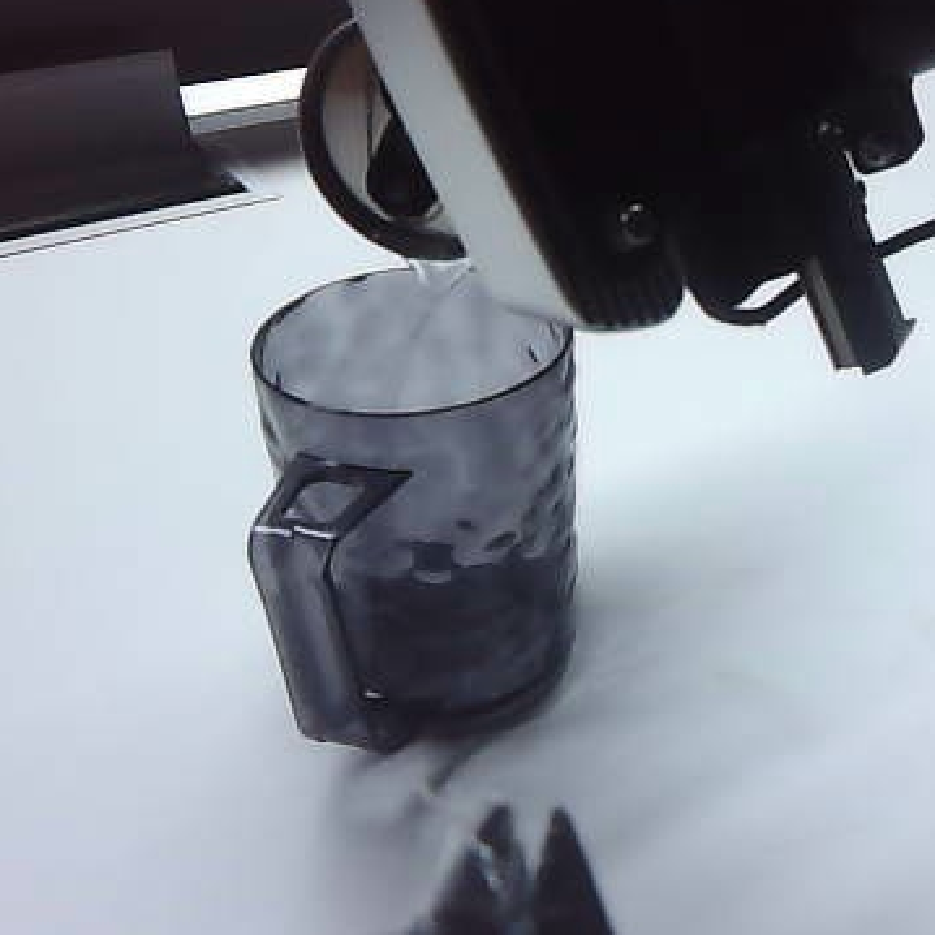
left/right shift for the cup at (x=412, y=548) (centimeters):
left 4.3
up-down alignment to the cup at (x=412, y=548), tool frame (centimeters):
down 8.0
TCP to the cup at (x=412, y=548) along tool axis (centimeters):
14.7
